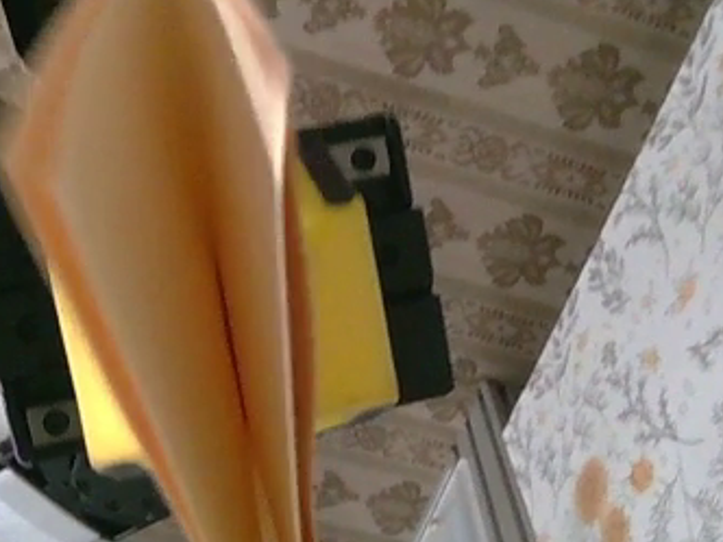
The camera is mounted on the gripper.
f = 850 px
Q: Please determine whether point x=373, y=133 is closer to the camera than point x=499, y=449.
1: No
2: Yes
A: 2
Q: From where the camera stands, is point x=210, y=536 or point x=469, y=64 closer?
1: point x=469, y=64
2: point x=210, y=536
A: 2
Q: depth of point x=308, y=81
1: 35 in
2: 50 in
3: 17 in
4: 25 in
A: 4
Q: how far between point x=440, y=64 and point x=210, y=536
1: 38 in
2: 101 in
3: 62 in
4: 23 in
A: 4
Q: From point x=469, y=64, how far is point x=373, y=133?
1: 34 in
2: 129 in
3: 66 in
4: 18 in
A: 4
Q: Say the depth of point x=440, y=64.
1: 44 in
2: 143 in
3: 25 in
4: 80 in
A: 3
